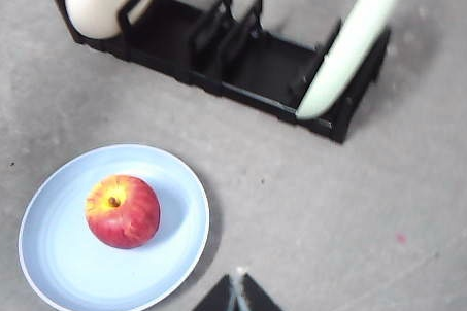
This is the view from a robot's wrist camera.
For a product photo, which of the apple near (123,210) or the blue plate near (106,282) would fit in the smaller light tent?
the apple
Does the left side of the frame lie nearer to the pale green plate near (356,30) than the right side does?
no
